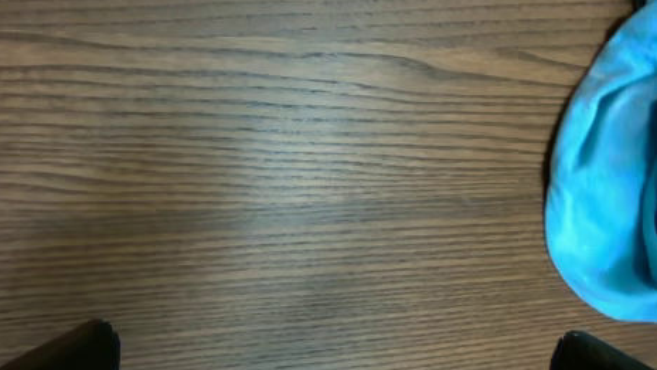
Operator: Along the viewing direction, how far away is the point at (575, 338)?
Robot: Around 0.088 metres.
Operator: Need depth of the point at (99, 367) from the camera.
Robot: Around 0.090 metres.
Operator: Could you work out the distance between the point at (543, 131) and the point at (99, 367)?
Robot: Around 0.220 metres.
Operator: how far is the point at (480, 234) from the point at (610, 228) in real life
Robot: Around 0.077 metres.
